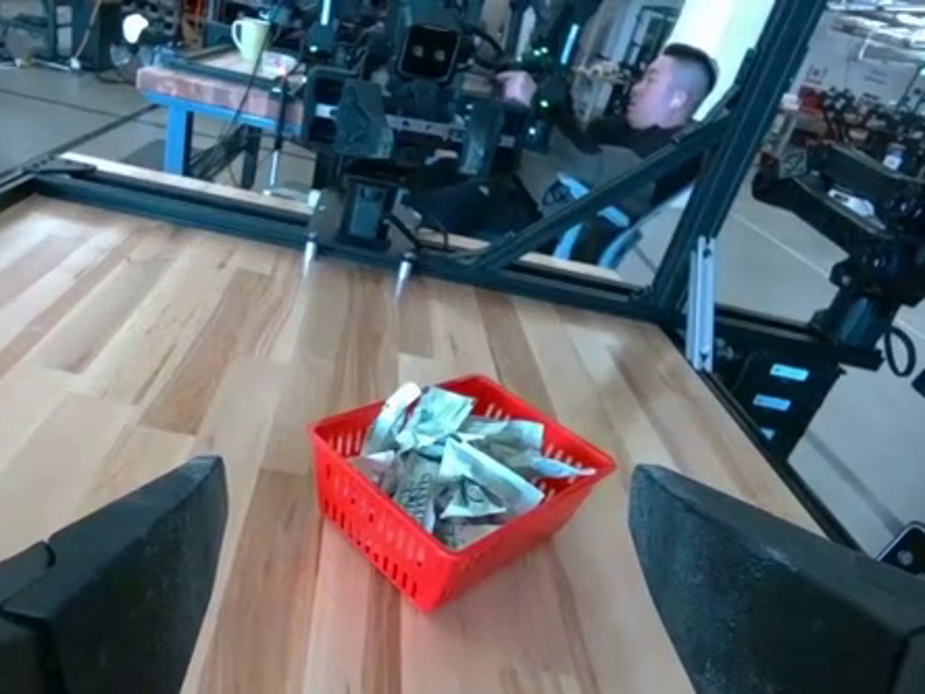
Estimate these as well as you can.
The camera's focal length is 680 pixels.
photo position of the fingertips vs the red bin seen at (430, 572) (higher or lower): higher
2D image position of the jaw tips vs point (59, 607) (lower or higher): higher
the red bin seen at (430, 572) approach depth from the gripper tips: 17.1 cm
